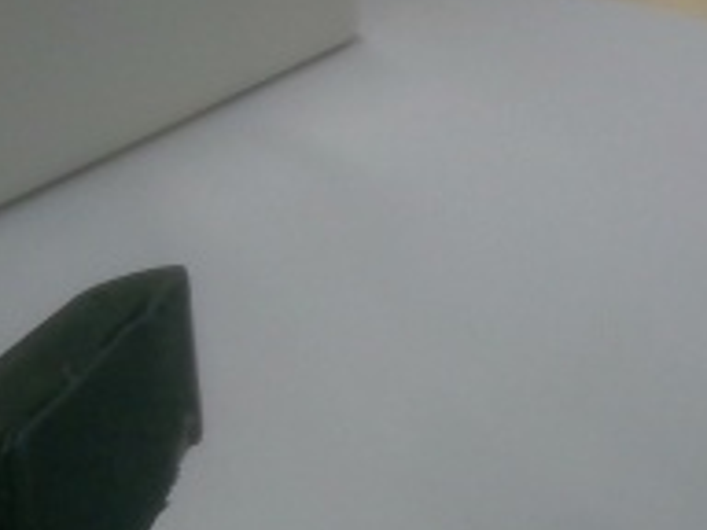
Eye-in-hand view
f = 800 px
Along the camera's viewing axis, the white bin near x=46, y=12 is 342 mm out.
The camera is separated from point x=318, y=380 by 259 mm.
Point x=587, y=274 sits 274 mm from the camera.
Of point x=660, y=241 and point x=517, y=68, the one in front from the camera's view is point x=660, y=241.
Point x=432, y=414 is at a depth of 240 mm.
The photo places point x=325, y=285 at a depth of 295 mm.
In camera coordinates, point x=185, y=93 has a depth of 396 mm.
